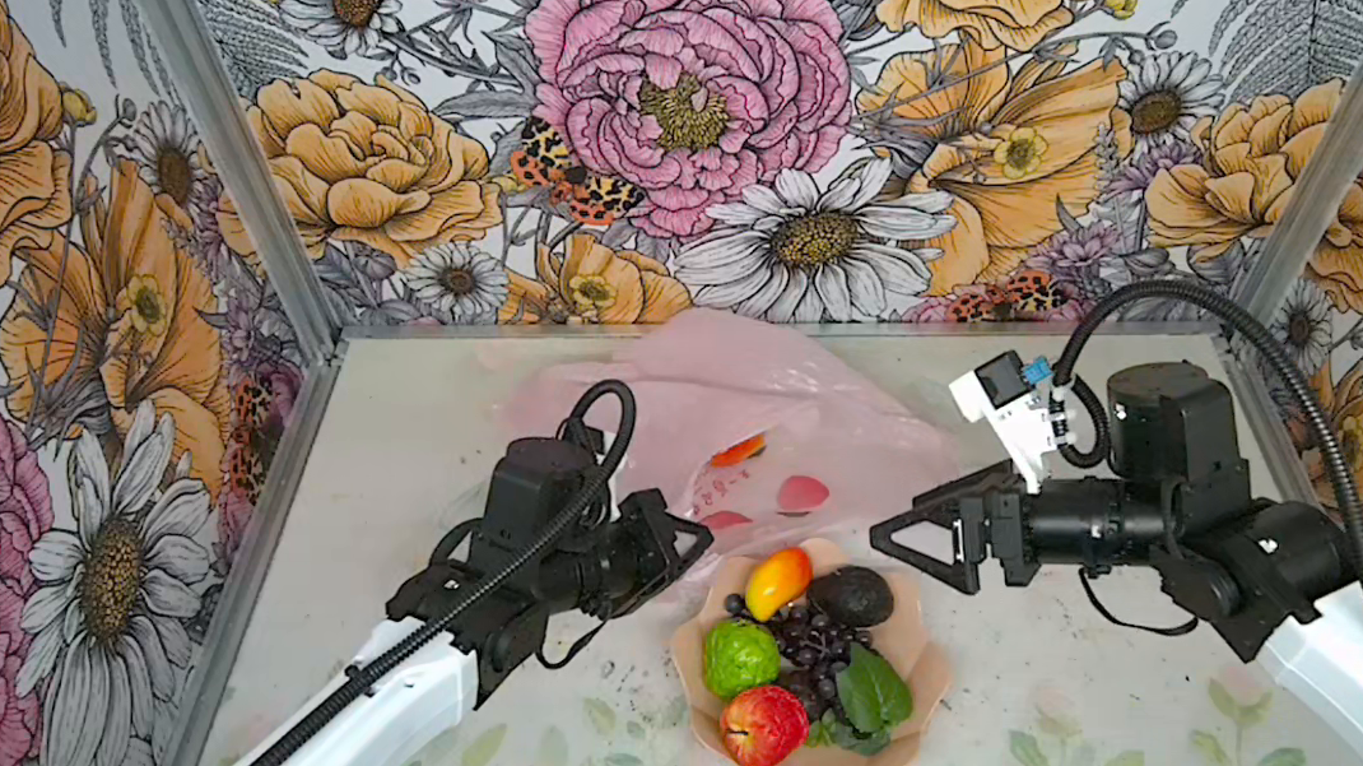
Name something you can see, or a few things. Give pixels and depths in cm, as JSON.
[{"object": "orange yellow mango", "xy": [778, 579], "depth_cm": 92.0}]
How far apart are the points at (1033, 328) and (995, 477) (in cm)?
70.9
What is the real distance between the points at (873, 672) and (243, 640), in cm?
62.5
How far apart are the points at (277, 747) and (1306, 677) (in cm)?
52.2
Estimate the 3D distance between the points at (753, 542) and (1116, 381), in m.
0.468
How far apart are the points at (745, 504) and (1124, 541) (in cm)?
52.8
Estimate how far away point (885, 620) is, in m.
0.925
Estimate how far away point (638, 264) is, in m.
1.212
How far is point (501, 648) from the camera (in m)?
0.595
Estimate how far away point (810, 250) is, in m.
1.197
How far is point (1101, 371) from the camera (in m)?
1.235
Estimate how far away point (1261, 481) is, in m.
1.109
